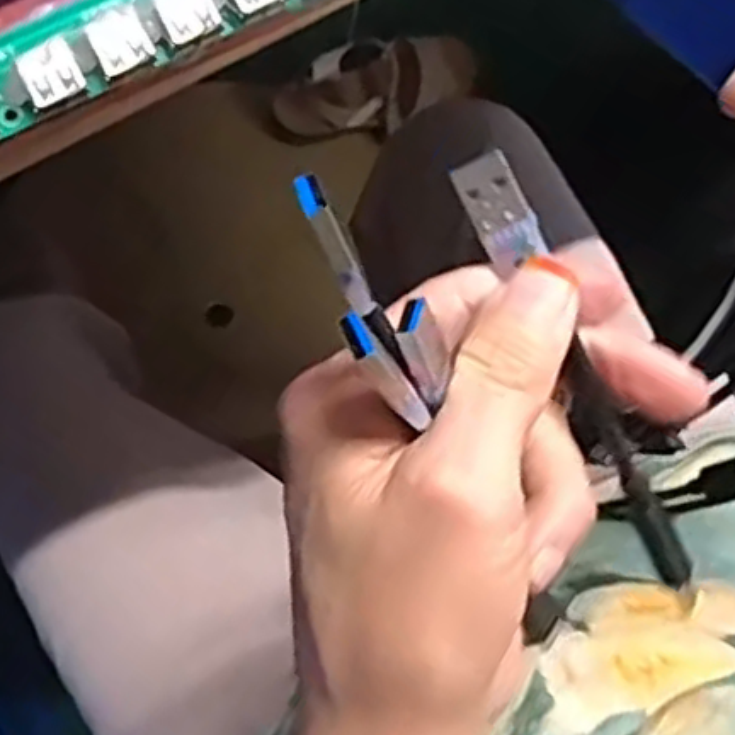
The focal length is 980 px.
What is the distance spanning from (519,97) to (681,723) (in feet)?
2.323

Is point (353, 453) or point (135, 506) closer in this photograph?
point (353, 453)

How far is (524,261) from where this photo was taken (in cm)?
22.0

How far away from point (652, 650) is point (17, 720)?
1.595 feet

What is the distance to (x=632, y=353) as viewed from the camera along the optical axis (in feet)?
0.731

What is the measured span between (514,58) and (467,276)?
71.9 centimetres

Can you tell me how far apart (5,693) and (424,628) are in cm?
59.0

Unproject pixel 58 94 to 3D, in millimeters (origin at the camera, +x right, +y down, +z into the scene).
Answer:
(-72, -64, 217)

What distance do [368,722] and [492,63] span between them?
2.576ft

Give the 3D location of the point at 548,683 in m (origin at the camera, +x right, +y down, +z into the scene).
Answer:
(0.060, 0.107, 0.371)

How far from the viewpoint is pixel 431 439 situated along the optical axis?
7.80 inches

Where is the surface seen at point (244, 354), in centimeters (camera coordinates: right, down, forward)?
(-12.2, -1.4, 95.3)

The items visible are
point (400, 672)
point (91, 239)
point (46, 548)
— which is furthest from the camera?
point (91, 239)

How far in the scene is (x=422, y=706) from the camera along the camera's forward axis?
0.198 metres

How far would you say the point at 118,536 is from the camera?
0.488 m

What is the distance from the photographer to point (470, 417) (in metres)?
0.200

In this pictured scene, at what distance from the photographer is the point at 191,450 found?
51.5 cm

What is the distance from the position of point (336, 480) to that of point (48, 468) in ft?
1.093

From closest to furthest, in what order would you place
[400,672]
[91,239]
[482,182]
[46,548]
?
[400,672] < [482,182] < [46,548] < [91,239]

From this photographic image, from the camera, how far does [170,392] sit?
3.028 feet

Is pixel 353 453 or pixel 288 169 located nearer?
pixel 353 453

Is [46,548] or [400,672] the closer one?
[400,672]

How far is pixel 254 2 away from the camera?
0.226 m
